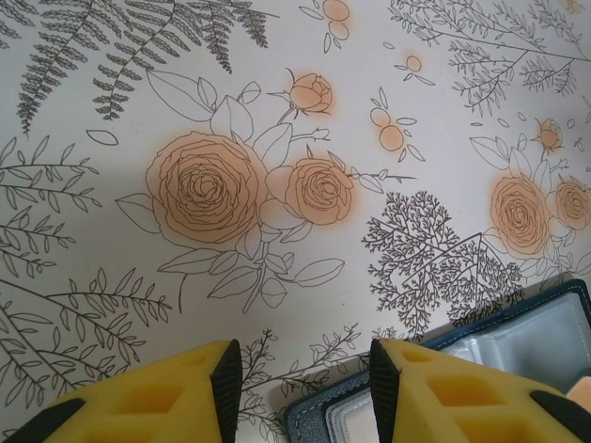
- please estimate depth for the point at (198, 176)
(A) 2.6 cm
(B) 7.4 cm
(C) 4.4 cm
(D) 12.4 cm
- (D) 12.4 cm
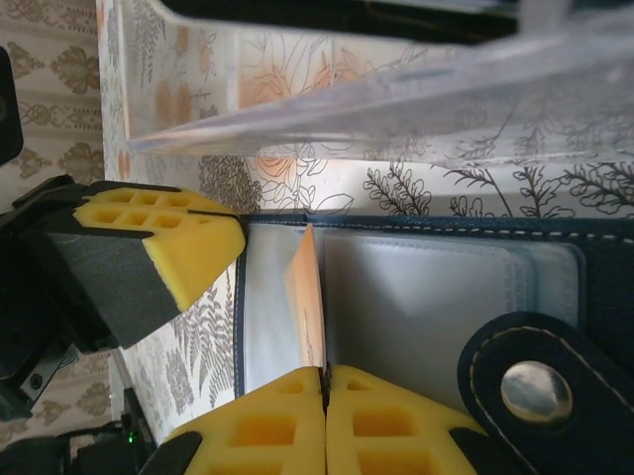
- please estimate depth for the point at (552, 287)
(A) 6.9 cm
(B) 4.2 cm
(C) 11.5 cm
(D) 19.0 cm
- (A) 6.9 cm
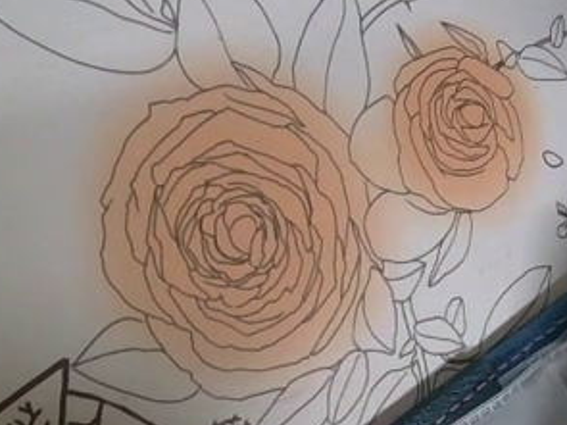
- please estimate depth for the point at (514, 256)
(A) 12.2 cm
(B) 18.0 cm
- (A) 12.2 cm
